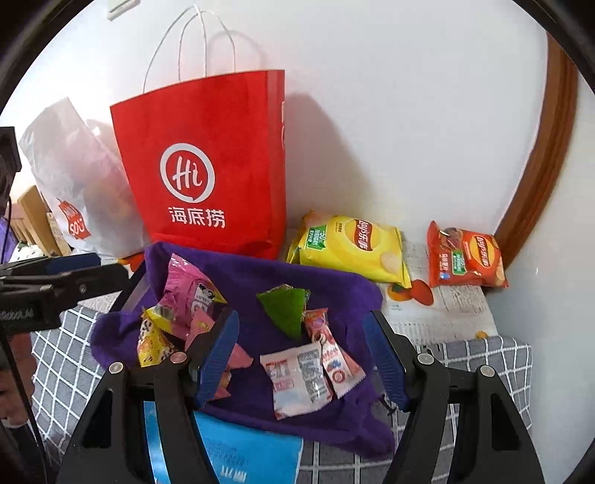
From the camera's point of view, is the red paper bag near (208,164) more than 40 centimeters away? Return a boolean.
False

Tell me the distance between the camera and the white sachet near (298,374). Measure in cm. Roughly is fine.
21 centimeters

Is the yellow packet near (153,343) nearer than 10 centimeters to the camera or not? Return a boolean.
False

Which sits in front relative to the camera, the purple cloth-lined basket near (245,283) or the green triangular packet near (288,307)?
The green triangular packet

How far does the camera sit from the pink stick packet near (335,357), in cm? Roughly is fine.
22 centimeters

